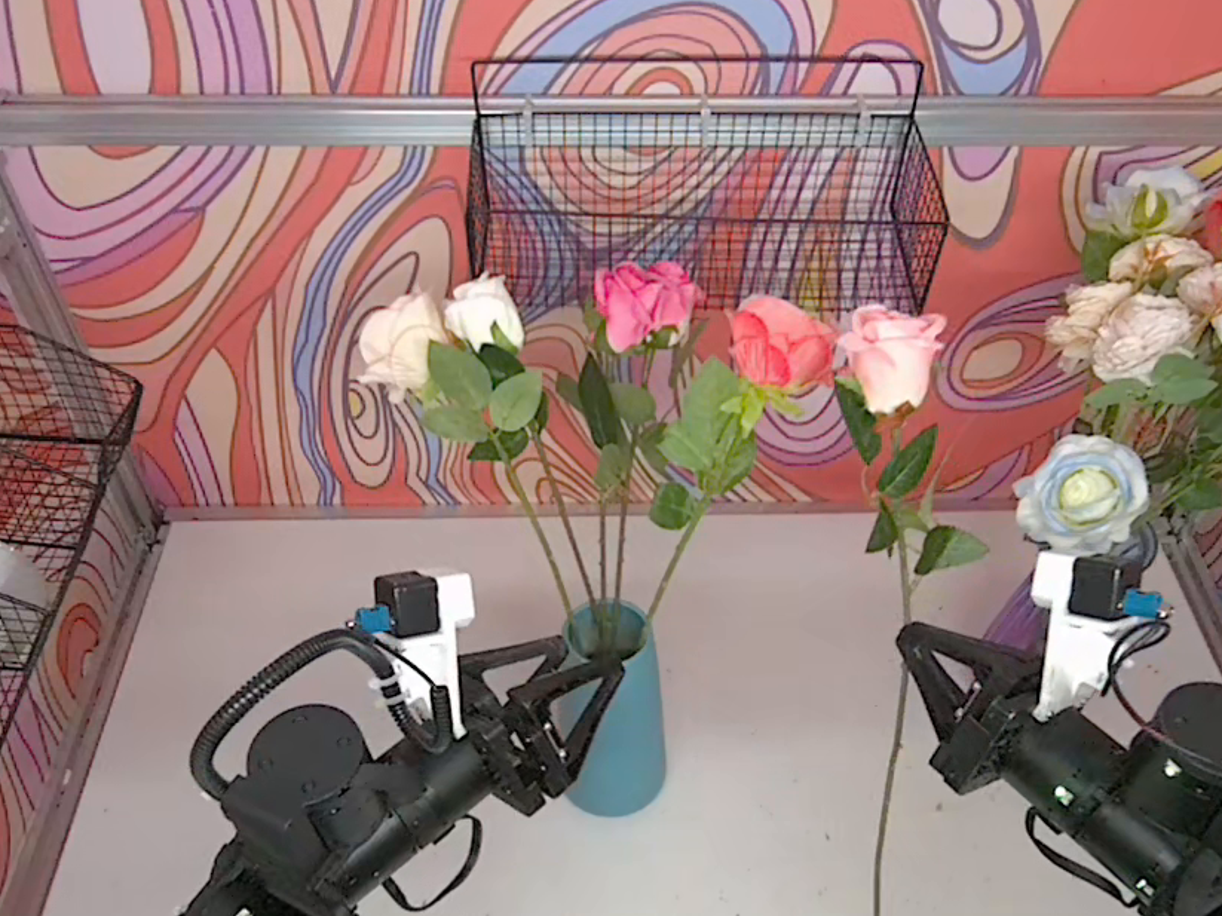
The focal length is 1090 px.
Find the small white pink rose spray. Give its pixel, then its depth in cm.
(453, 354), 75.2 cm
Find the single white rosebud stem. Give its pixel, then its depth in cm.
(493, 389), 76.1 cm
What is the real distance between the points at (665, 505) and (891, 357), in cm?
21.3
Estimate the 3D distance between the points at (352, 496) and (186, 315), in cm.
27.0
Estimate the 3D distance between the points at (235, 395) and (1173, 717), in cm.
96.9
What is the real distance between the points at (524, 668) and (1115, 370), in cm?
50.9
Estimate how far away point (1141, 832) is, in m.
0.562
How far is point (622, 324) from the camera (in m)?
0.745
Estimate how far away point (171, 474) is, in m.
1.229
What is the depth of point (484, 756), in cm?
60.9
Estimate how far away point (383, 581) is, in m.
0.596
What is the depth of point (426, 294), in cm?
76.1
